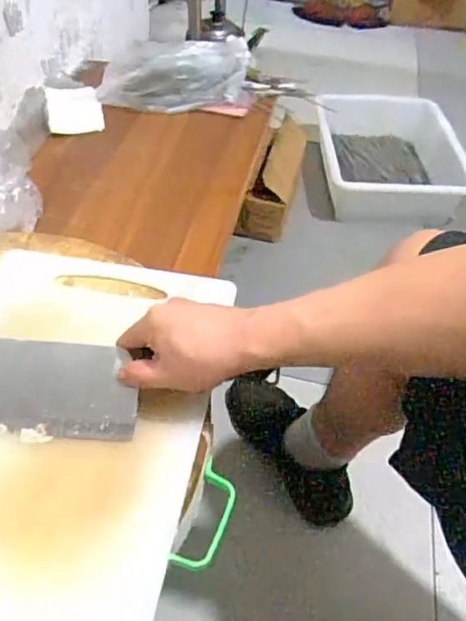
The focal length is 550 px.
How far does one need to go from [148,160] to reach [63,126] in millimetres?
178

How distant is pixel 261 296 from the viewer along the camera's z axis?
1.309m

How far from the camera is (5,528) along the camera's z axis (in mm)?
419

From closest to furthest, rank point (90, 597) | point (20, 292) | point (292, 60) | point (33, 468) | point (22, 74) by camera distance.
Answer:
1. point (90, 597)
2. point (33, 468)
3. point (20, 292)
4. point (22, 74)
5. point (292, 60)

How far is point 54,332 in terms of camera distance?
56.5cm

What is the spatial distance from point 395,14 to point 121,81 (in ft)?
5.661

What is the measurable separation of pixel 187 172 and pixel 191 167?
0.043 ft

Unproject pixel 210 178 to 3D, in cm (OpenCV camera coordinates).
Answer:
(-5.1, -26.7, 109.4)

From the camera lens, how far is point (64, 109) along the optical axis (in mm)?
909

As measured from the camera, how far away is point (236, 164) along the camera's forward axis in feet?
3.559

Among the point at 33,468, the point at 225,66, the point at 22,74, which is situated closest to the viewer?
the point at 33,468

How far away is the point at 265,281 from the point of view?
1.282m

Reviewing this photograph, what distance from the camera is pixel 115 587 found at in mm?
399

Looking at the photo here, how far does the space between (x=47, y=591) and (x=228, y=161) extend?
2.800 feet

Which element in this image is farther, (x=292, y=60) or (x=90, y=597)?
(x=292, y=60)

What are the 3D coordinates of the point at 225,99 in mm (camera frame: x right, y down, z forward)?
(-21, -393, 1005)

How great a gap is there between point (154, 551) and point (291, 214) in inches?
35.32

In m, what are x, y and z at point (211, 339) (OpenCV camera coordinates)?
(-0.019, 0.022, 0.429)

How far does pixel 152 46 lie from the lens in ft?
3.349

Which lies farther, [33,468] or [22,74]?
[22,74]

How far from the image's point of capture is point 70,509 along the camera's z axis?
0.434 meters

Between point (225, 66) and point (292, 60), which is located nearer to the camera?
point (225, 66)

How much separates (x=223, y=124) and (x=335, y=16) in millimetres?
1421
